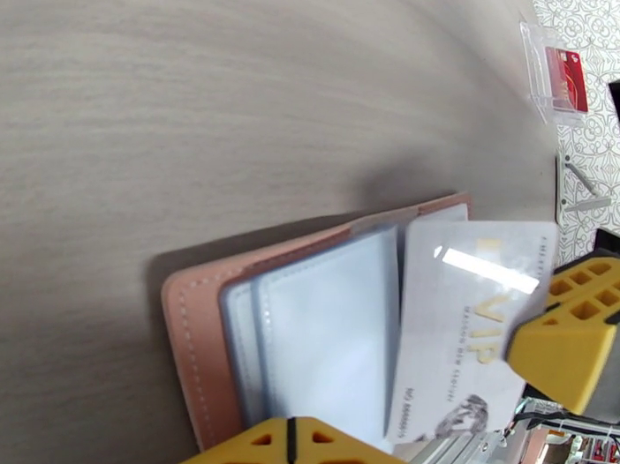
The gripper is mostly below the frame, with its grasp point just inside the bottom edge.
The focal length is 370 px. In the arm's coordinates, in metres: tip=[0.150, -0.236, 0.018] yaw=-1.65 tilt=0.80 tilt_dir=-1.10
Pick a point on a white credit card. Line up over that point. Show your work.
White credit card: at (462, 307)
Spot straight below the gripper: (259, 422)
Offset right in the image ~ 0.053 m
Offset up in the image ~ 0.031 m
Image right, in the arm's axes = (cos(yaw), sin(yaw)) = (cos(-1.65), sin(-1.65)) = (-0.079, -0.997)
Image up, in the arm's axes = (-sin(yaw), cos(yaw)) = (0.997, -0.079)
Move = offset right * image right + offset up * image up = 0.053 * (-0.079, -0.997) + 0.031 * (0.997, -0.079) = (0.027, -0.055) m
Target = tip + move = (0.150, -0.236) + (0.027, -0.055) = (0.177, -0.291) m
Distance to move = sqrt(0.027**2 + (-0.055)**2) = 0.061 m
Lined up already (within 0.02 m)? 0.061 >= 0.02, so no
